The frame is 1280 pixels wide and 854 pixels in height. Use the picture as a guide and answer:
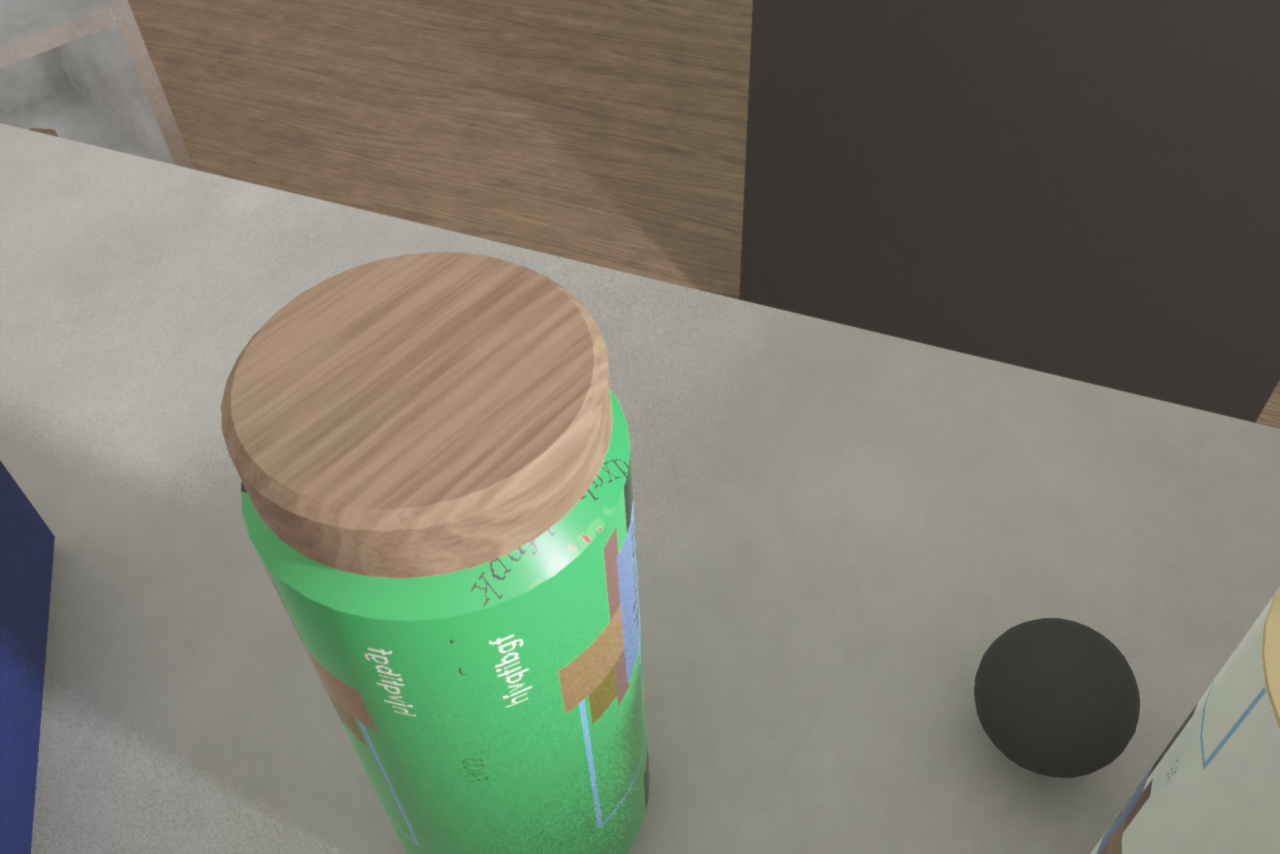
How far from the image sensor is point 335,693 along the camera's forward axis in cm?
18.8

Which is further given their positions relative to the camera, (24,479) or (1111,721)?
(24,479)

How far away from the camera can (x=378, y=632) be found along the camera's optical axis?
160 millimetres

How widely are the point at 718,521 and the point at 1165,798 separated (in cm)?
15.5

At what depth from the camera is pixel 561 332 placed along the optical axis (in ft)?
0.546

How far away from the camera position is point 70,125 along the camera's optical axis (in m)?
1.266

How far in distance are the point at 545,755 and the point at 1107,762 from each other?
13.8 centimetres

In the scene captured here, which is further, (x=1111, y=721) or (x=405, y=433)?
(x=1111, y=721)

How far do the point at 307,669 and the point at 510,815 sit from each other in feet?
0.365

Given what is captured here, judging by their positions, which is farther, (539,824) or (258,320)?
(258,320)

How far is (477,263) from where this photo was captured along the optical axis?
0.584ft

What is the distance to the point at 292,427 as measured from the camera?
0.509 feet

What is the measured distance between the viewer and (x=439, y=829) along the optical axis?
216mm

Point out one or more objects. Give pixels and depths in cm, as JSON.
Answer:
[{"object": "ball", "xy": [1057, 697], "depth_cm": 24.8}]

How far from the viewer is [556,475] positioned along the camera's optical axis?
0.152 metres

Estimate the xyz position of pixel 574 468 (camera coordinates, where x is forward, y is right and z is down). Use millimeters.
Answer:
(156, -9, 6)

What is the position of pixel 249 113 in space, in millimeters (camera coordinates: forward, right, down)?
(2034, -719, -577)

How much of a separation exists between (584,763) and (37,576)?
0.616ft
